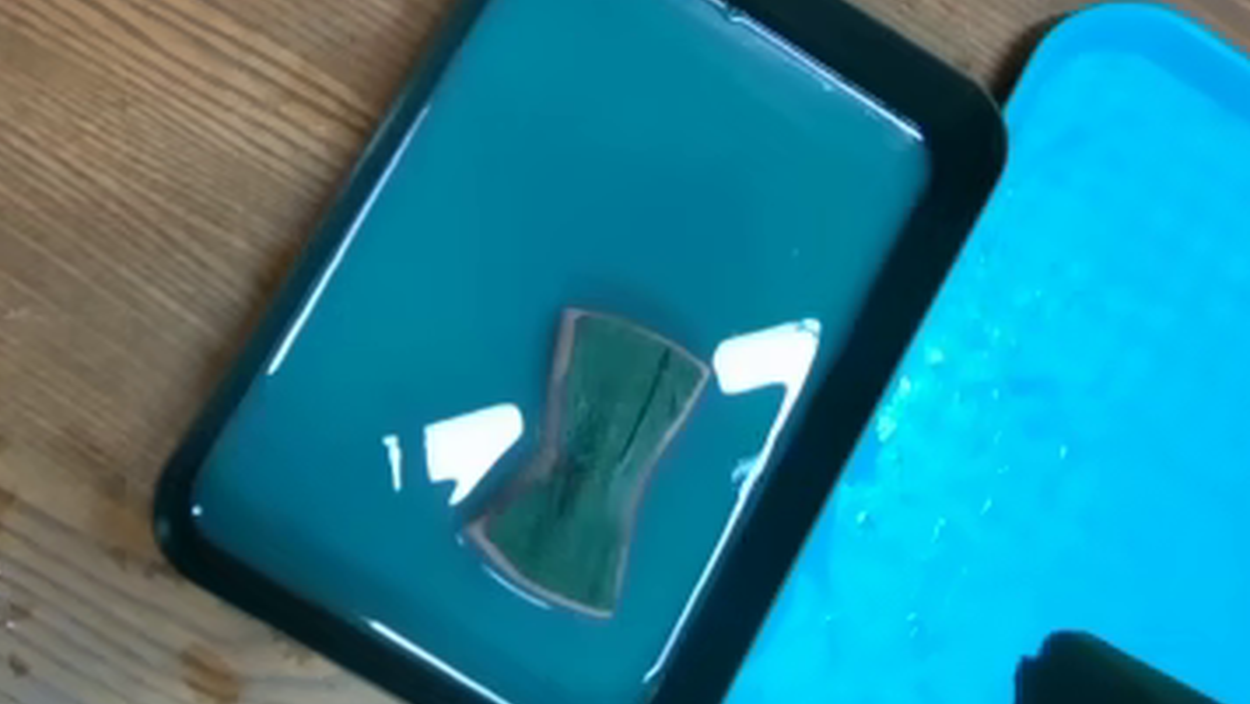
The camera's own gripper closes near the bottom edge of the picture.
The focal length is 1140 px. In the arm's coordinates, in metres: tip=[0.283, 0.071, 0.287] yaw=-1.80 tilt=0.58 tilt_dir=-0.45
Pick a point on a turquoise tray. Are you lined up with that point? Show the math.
Turquoise tray: pixel (1220, 453)
Going straight down, the gripper lands at: (343, 469)
Error right in the picture ≈ 0.326 m
Error up in the picture ≈ 0.004 m
Picture right, in the arm's axes = (cos(yaw), sin(yaw)) = (cos(-1.80), sin(-1.80)) = (-0.227, -0.974)
Picture up, in the arm's axes = (-sin(yaw), cos(yaw)) = (0.974, -0.227)
Move = error right × picture right + error up × picture up = 0.326 × (-0.227, -0.974) + 0.004 × (0.974, -0.227) = (-0.070, -0.318) m
Target = tip + move = (0.283, 0.071) + (-0.070, -0.318) = (0.213, -0.247) m
Distance to move = √((-0.070)² + (-0.318)²) = 0.326 m
Lined up (within 0.02 m)? 0.326 ≥ 0.02, so no
